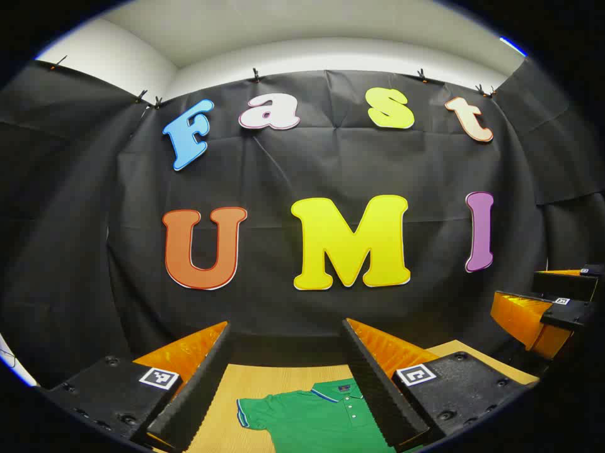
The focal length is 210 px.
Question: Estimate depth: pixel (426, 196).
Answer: Pixel (426, 196) is at a depth of 52.4 centimeters.

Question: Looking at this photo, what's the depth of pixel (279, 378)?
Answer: Pixel (279, 378) has a depth from the camera of 39.1 centimeters.

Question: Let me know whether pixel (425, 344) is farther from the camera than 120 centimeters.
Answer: No.

